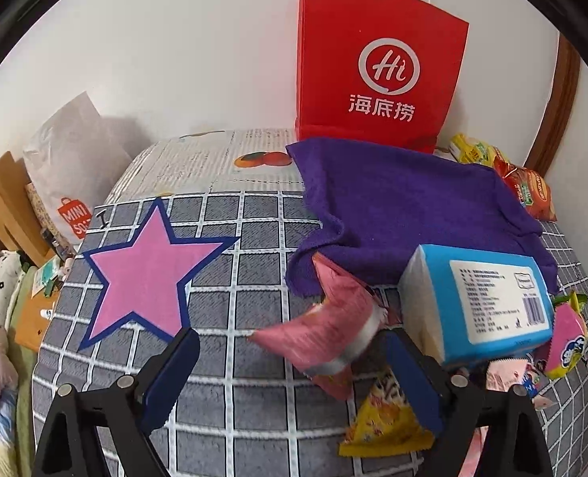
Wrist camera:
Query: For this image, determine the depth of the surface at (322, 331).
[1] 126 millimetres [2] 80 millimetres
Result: 1
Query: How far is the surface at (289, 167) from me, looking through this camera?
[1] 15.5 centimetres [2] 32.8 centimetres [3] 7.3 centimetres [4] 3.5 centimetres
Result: 2
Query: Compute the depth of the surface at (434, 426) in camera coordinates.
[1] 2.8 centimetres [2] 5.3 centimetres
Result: 2
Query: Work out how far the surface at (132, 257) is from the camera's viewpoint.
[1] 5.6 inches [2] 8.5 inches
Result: 2
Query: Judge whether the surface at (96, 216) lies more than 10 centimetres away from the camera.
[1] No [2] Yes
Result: 2
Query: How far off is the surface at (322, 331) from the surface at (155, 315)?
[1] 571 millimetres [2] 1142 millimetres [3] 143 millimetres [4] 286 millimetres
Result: 3
